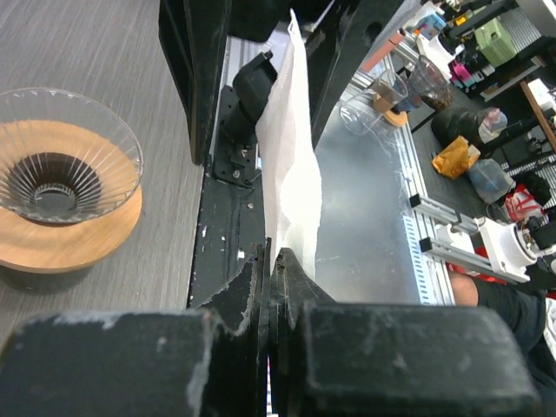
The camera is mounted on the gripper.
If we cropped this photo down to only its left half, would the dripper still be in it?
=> yes
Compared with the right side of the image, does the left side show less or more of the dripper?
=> more
